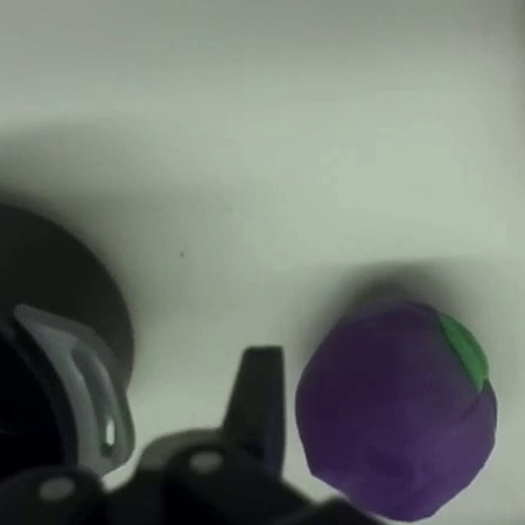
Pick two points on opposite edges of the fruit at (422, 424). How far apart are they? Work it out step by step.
True span: about 7.1 cm
Opposite edges: (315, 349), (483, 467)
Apparent span = sqrt((483 - 315)^2 + (467 - 349)^2) = 205 px
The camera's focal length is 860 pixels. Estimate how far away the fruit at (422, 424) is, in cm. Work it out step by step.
Distance from the camera = focal length * true span / apparent span = 860 * 7.1 / 205 = 29.8 cm
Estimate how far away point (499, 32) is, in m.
0.30
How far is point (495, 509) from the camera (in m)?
0.38
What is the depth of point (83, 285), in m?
0.31
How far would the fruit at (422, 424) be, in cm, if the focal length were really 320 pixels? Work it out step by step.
Distance from the camera = focal length * true span / apparent span = 320 * 7.1 / 205 = 11.1 cm
